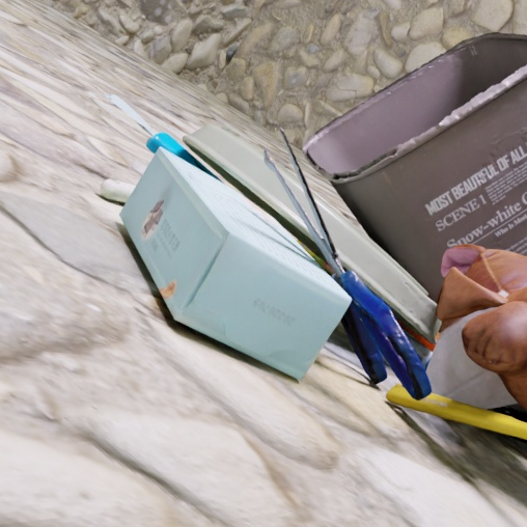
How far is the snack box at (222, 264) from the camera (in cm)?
51.3
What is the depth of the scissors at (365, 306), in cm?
49.8
